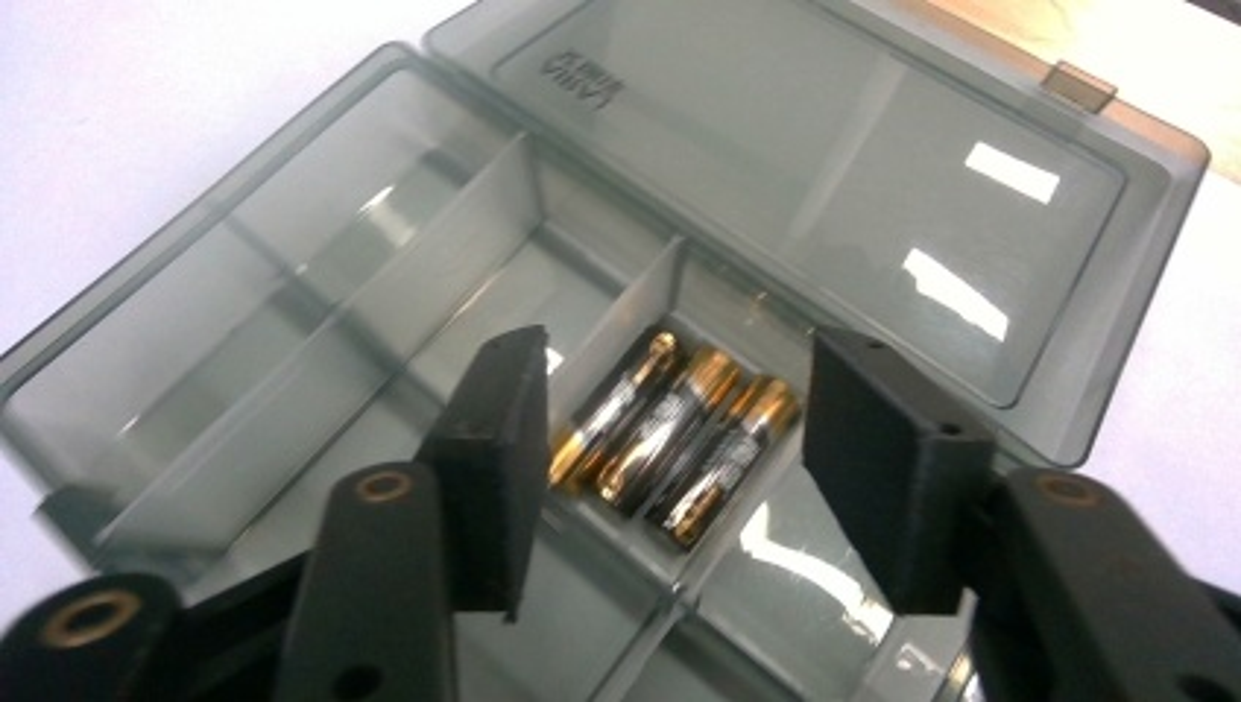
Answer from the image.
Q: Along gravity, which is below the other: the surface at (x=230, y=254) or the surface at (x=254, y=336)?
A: surface at (x=254, y=336)
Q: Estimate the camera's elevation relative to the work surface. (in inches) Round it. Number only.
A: 7
